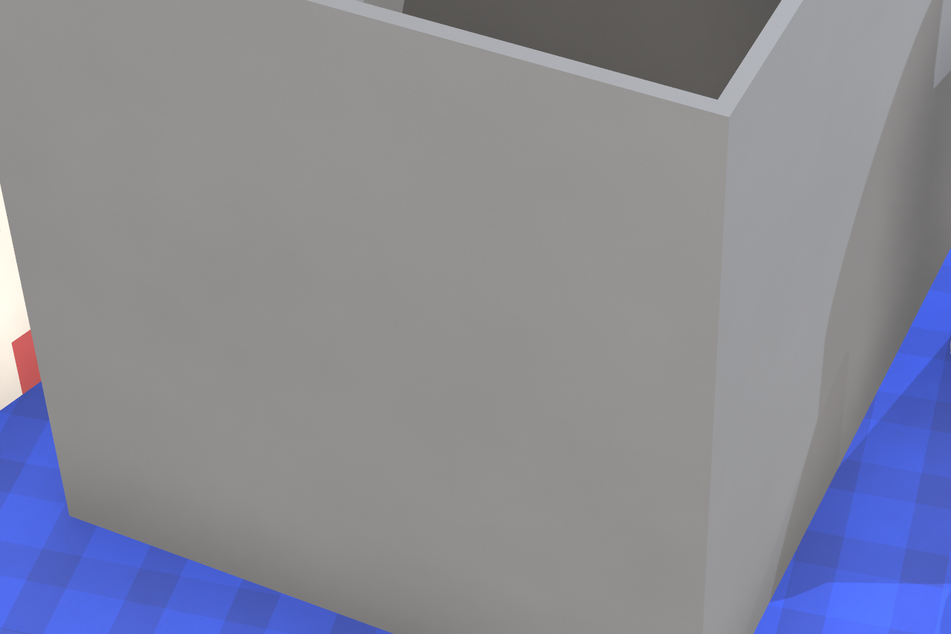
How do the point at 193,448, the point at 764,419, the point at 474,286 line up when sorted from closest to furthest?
the point at 474,286 → the point at 764,419 → the point at 193,448

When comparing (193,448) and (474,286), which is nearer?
(474,286)

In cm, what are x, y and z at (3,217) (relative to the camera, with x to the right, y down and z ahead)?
(-13.8, -2.9, 75.5)

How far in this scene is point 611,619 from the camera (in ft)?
2.227

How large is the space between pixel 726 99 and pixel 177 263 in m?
0.175

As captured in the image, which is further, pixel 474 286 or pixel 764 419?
pixel 764 419

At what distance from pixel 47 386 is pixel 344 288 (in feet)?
0.413

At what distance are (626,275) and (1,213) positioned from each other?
9.38 inches

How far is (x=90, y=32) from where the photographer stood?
619mm

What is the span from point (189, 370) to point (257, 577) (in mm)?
80

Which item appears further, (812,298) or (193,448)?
(193,448)

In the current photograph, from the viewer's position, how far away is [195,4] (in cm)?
59.6

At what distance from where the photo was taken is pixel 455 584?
0.700 meters

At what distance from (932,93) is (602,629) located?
0.183 m

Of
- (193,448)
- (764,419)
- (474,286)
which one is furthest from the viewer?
(193,448)

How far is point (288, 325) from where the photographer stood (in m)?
0.658

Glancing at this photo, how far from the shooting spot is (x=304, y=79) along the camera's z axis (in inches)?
23.47

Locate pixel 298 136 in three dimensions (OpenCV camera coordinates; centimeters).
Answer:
(-4.2, -4.3, 61.0)

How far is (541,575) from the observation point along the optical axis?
2.231 feet

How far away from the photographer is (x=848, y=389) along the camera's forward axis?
0.748 metres

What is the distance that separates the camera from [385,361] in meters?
0.651

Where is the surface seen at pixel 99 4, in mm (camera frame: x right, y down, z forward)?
(-89, -74, 610)

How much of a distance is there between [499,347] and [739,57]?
0.097 meters
